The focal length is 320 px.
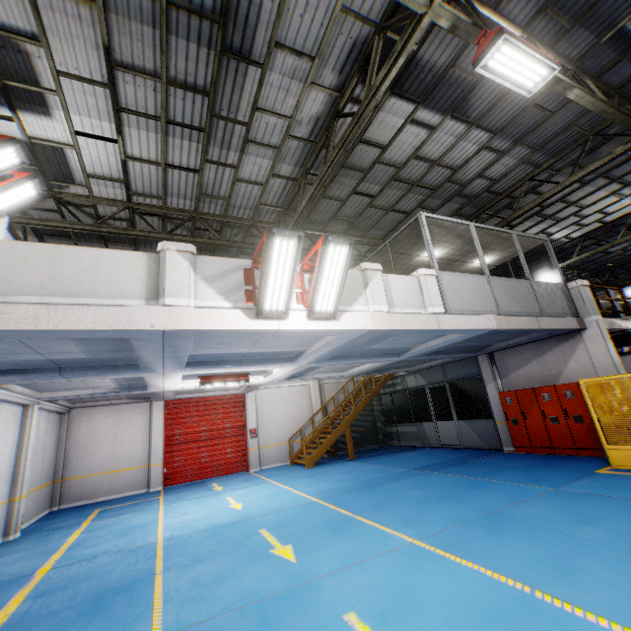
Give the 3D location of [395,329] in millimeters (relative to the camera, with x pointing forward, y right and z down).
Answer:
(6980, 1778, 316)

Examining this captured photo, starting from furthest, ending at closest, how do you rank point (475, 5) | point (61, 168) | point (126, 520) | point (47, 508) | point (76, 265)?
point (47, 508) > point (126, 520) > point (61, 168) > point (475, 5) > point (76, 265)

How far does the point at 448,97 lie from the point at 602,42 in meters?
3.24

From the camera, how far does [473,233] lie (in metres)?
9.47

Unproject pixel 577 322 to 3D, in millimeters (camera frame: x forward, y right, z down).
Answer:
(10156, 8427, 238)

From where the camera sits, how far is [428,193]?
36.8 ft

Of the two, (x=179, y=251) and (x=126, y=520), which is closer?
(x=179, y=251)

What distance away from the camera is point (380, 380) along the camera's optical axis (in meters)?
18.8

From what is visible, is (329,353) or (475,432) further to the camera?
(475,432)

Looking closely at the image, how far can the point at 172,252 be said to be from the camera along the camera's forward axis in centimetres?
540

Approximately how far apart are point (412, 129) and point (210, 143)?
5365mm

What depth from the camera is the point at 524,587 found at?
12.2 feet

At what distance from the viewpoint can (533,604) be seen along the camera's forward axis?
3396 mm

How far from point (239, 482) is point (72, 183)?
470 inches

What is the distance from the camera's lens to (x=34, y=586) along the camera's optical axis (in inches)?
218

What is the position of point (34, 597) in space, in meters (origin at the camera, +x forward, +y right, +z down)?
(5.09, -4.54, 4.56)

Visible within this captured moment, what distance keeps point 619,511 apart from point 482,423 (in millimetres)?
8251

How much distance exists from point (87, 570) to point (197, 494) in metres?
6.06

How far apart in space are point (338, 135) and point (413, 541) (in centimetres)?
919

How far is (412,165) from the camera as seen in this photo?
977cm

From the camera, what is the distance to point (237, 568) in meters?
5.20

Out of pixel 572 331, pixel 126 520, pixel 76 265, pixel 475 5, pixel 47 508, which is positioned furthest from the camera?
pixel 47 508

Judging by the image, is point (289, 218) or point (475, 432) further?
point (475, 432)
